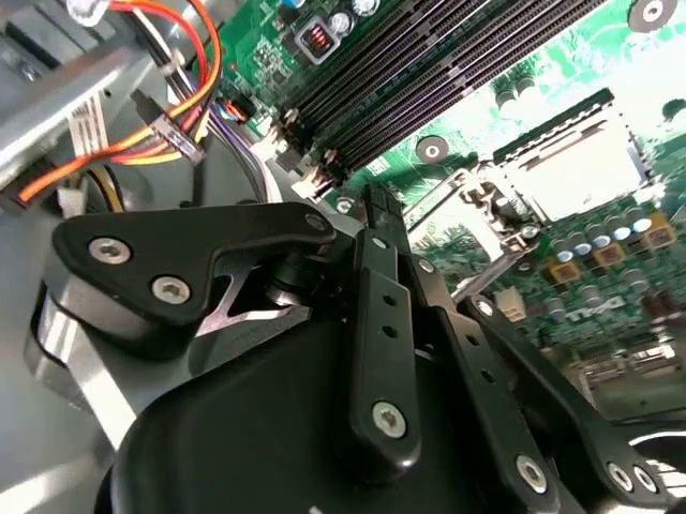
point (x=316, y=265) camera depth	12 centimeters
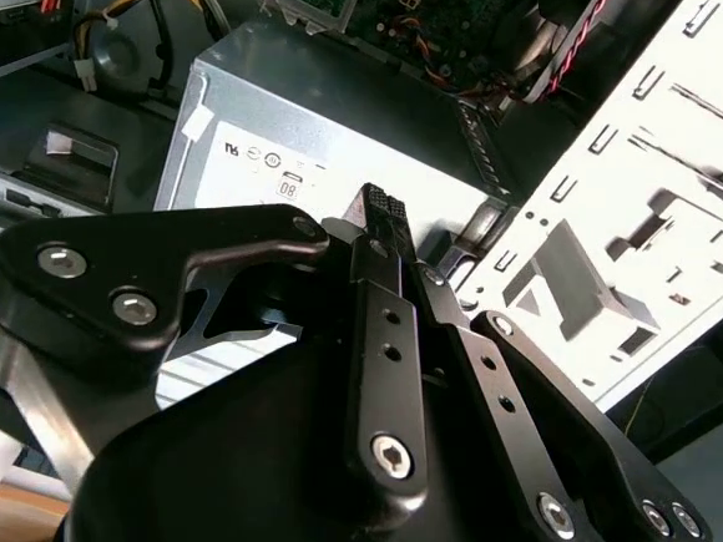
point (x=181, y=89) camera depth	33 centimeters
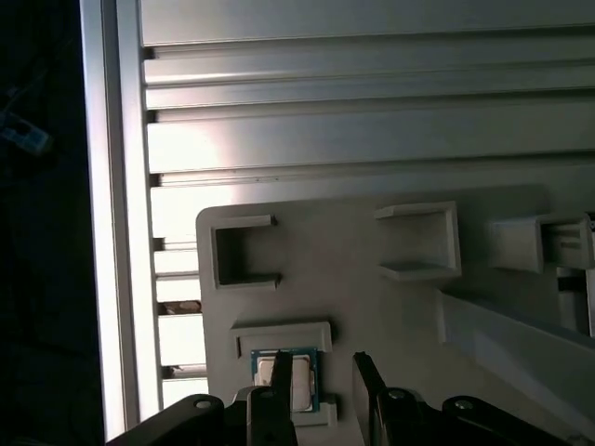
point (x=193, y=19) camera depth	23 centimeters
